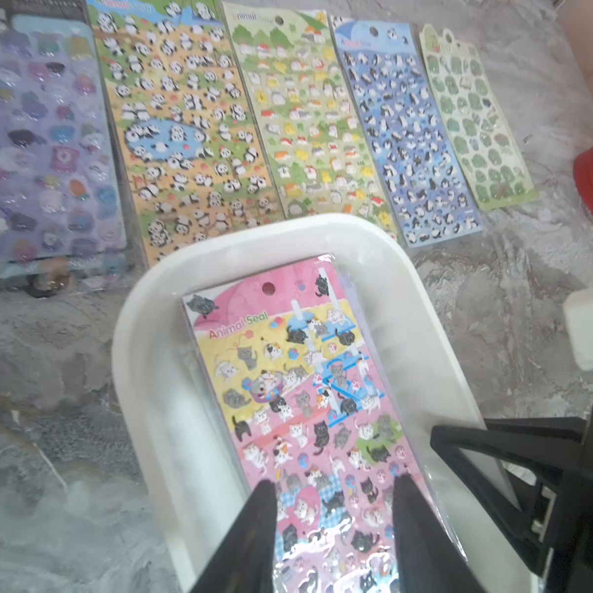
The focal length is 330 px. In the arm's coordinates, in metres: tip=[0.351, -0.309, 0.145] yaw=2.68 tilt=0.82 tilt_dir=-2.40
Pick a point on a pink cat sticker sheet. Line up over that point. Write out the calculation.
Pink cat sticker sheet: at (279, 380)
Going straight down, the gripper lands at: (273, 451)
Error right in the picture ≈ 0.001 m
Error up in the picture ≈ 0.034 m
Picture right, in the arm's axes = (cos(yaw), sin(yaw)) = (cos(2.68), sin(2.68)) = (-0.895, 0.445)
Picture up, in the arm's axes = (-sin(yaw), cos(yaw)) = (-0.445, -0.895)
Move = error right * picture right + error up * picture up = 0.001 * (-0.895, 0.445) + 0.034 * (-0.445, -0.895) = (-0.016, -0.030) m
Goal = tip + move = (0.351, -0.309) + (-0.016, -0.030) = (0.335, -0.339) m
Length of the move = sqrt((-0.016)^2 + (-0.030)^2) = 0.034 m
Lined up before the move (within 0.02 m)? 0.034 >= 0.02, so no
